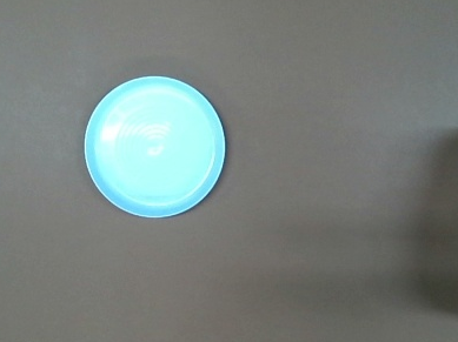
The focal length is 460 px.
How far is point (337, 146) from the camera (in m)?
0.61
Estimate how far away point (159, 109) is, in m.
0.61
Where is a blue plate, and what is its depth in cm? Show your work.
Position in the image: (154, 136)
Opposite edges: (154, 76), (154, 216)
Span in pixels = 216 − 76 = 140 px
Physical span ≈ 18.5 cm
Depth = focal length × physical span / span in pixels = 460 × 18.5 / 140 = 60.8 cm
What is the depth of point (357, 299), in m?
0.63
